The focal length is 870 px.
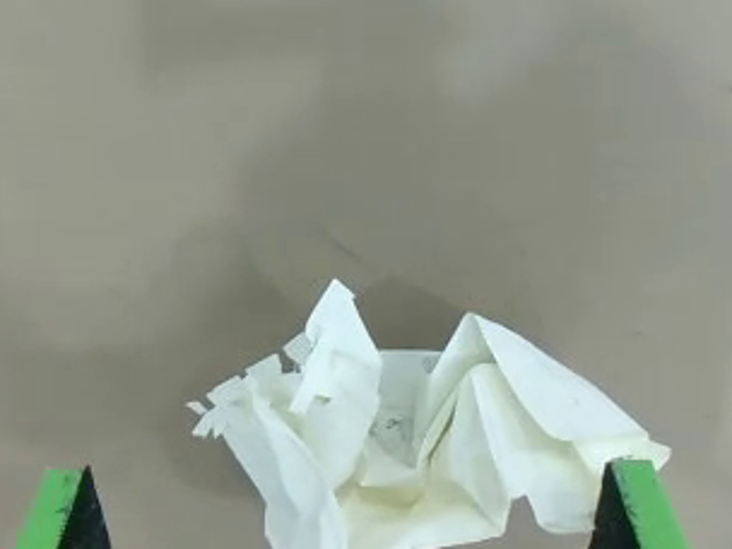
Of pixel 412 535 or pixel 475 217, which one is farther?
pixel 475 217

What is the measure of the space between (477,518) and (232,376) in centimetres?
5.8

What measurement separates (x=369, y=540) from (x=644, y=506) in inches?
1.92

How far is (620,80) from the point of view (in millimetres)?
160

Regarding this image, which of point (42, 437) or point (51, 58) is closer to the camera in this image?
point (51, 58)

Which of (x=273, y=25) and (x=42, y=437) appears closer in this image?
(x=273, y=25)

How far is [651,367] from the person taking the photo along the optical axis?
0.176 m

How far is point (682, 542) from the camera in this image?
0.111m

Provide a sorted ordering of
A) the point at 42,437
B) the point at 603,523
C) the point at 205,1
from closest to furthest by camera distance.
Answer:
the point at 603,523, the point at 205,1, the point at 42,437

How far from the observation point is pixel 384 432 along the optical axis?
0.534ft

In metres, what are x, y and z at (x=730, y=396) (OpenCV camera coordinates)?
(0.079, 0.027, 0.178)

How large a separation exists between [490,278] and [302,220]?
0.038 metres

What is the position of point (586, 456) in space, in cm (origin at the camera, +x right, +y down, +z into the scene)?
(3.7, 3.0, 14.1)

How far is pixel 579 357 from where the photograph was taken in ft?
0.576

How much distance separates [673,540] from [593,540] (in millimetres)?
23

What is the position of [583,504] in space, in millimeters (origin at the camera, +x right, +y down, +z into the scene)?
(37, 40, 144)

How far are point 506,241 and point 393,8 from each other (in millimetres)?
50

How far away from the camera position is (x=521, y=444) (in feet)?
0.468

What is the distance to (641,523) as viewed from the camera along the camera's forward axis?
115 mm

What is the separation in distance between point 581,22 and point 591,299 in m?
0.055

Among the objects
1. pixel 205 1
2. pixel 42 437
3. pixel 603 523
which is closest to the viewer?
pixel 603 523

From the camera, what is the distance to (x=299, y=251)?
6.66 inches

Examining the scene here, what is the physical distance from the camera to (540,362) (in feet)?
0.469
